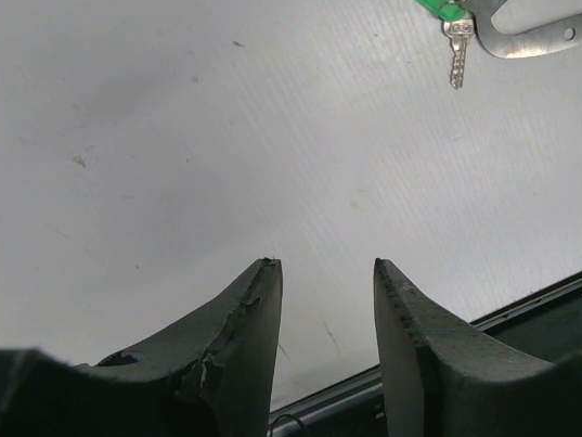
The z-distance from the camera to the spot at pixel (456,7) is 29 centimeters.
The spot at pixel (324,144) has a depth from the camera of 33 centimeters.
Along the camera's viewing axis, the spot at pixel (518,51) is 30 centimeters out.
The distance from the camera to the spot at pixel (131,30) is 30 centimeters.
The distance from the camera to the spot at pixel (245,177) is 34 centimeters.
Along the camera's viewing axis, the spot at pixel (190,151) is 33 centimeters out.
